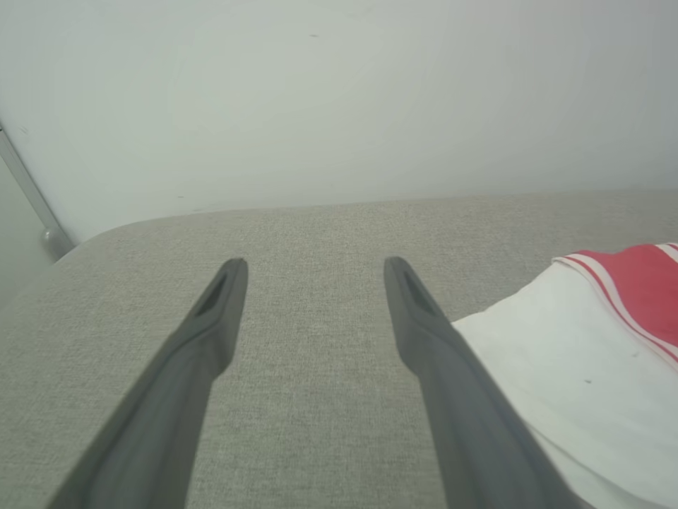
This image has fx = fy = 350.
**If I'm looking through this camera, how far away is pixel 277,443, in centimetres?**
about 17.2 centimetres

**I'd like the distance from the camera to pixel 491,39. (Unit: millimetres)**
about 451 millimetres

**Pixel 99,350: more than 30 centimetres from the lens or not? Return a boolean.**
false

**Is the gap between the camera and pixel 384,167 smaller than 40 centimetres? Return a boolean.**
false

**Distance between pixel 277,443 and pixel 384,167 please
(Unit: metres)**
about 0.467 metres

